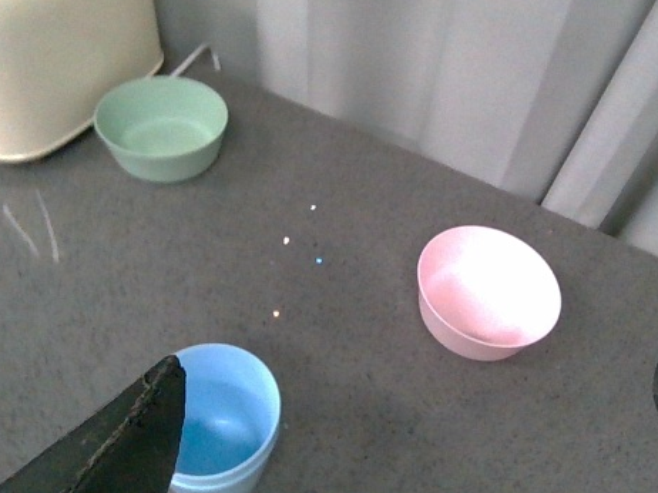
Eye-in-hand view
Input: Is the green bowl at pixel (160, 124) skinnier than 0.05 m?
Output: No
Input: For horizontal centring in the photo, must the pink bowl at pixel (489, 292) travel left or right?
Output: left
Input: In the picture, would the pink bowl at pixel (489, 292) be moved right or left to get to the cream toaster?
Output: left
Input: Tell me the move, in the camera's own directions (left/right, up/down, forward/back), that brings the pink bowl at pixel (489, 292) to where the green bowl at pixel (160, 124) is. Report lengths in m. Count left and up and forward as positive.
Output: (+0.316, +0.163, +0.069)
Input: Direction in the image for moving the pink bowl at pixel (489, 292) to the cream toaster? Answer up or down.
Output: up
